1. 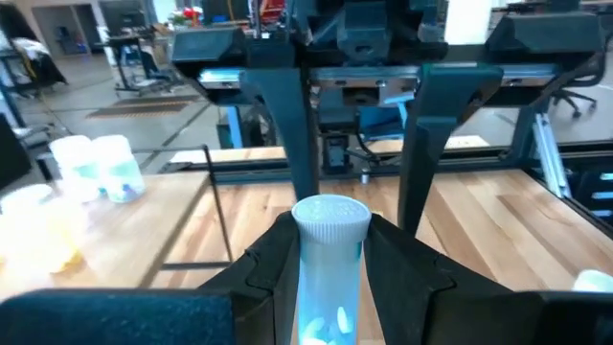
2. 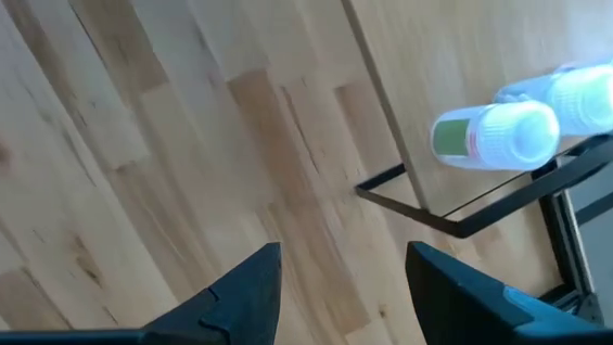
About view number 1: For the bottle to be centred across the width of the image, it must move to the right.
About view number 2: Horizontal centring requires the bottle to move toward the left.
